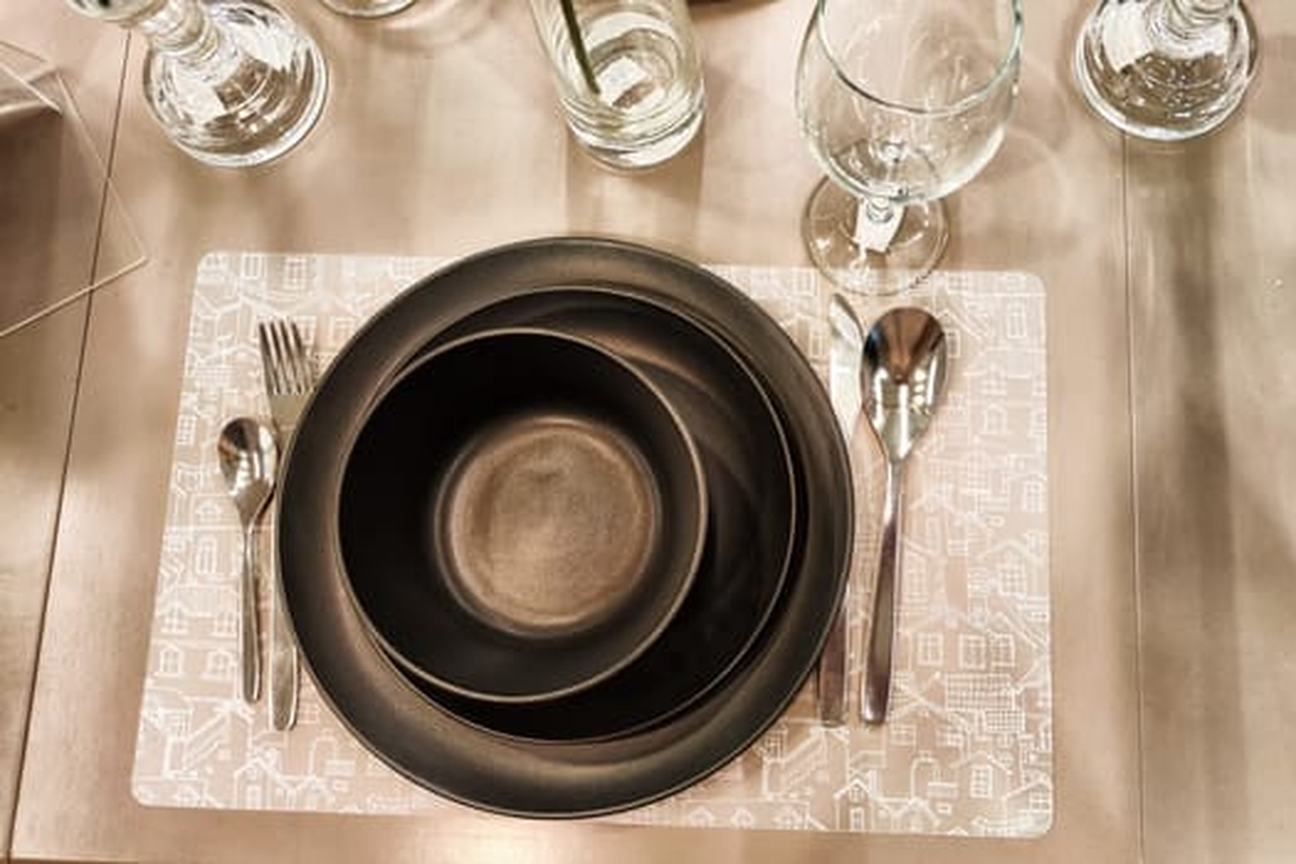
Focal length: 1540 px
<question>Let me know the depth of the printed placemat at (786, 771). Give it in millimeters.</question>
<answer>733 millimeters</answer>
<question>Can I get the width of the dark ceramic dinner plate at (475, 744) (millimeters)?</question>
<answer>265 millimeters</answer>
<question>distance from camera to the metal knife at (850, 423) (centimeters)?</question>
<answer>76 centimeters</answer>
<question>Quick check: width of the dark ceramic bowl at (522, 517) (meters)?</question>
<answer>0.17 meters</answer>
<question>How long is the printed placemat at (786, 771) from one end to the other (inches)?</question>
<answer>17 inches</answer>
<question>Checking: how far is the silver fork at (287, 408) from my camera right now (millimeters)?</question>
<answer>761 millimeters</answer>
